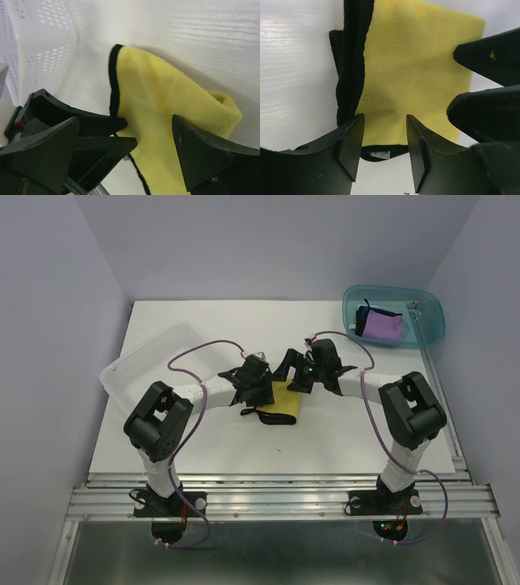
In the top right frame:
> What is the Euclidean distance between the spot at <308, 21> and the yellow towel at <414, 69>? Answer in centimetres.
Approximately 10.0 centimetres
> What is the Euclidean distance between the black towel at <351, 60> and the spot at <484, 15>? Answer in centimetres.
Approximately 16.6 centimetres
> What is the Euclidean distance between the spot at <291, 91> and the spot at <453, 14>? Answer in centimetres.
Approximately 16.4 centimetres
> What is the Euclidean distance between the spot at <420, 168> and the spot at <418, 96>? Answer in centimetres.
Approximately 9.9 centimetres
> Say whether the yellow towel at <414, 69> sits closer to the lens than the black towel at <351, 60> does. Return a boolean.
False
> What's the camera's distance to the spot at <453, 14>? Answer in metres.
Approximately 0.150 metres
